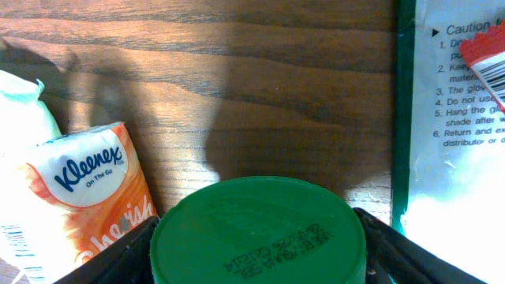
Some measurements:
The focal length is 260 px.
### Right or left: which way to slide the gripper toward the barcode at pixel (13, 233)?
Left.

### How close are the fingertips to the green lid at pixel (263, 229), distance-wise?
About 2.3 centimetres.

